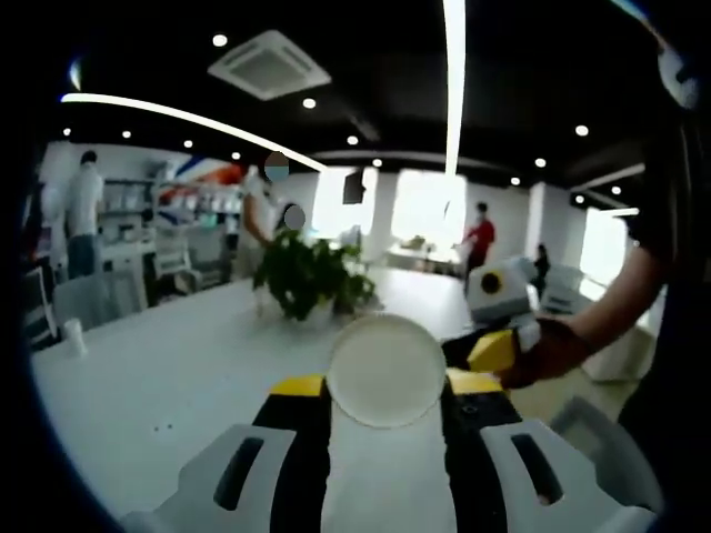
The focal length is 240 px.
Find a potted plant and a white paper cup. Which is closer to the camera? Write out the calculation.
Potted plant: at (312, 278), depth ≈ 63.3 cm
White paper cup: at (387, 372), depth ≈ 9.4 cm
Comparison: 9.4 < 63.3
Closer: white paper cup
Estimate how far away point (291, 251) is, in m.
0.645
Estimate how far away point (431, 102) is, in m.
2.569
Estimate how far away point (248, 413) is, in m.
0.329
